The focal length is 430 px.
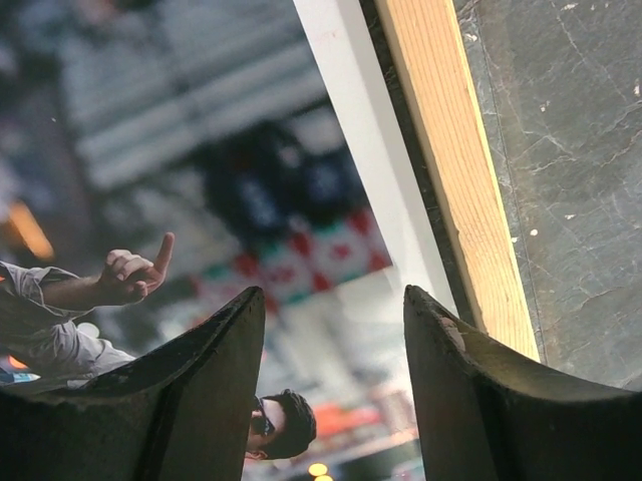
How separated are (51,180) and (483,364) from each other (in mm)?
136

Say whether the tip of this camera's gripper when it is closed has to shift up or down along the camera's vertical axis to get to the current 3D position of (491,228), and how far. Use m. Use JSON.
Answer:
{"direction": "up", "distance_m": 0.023}

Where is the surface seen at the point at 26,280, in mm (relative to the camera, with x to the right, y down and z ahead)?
(-103, 14, 154)

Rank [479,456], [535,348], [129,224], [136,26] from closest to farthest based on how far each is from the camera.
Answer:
[479,456] → [136,26] → [129,224] → [535,348]

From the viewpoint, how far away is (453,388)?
0.083m

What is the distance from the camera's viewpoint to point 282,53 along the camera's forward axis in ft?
0.409

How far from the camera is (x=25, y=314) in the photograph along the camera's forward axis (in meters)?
0.160

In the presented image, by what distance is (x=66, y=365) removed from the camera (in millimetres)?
171

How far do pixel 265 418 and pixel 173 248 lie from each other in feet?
0.279

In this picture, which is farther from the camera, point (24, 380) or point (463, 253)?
point (24, 380)

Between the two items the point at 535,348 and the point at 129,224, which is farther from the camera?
the point at 535,348

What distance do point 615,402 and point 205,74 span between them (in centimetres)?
12.4

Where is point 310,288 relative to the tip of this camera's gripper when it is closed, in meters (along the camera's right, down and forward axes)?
(-0.008, -0.002, 0.009)

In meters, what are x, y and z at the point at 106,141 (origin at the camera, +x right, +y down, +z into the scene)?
(-0.065, -0.030, 0.135)

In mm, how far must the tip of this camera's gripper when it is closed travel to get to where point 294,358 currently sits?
38

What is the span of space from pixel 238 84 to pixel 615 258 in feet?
0.495

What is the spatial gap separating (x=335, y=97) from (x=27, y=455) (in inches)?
4.46

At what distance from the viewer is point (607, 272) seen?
0.537ft

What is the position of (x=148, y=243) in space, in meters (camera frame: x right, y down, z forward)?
(-0.058, 0.001, 0.149)

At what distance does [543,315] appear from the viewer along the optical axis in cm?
17.1

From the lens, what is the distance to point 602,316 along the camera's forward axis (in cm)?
17.2

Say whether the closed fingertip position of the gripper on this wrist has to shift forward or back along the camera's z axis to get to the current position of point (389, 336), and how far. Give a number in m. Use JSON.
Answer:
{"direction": "forward", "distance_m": 0.019}

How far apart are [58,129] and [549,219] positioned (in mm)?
165

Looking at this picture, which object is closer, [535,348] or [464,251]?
[464,251]

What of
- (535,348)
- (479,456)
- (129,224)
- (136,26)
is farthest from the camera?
(535,348)

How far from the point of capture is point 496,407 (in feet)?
0.200

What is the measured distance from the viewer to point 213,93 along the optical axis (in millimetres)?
129
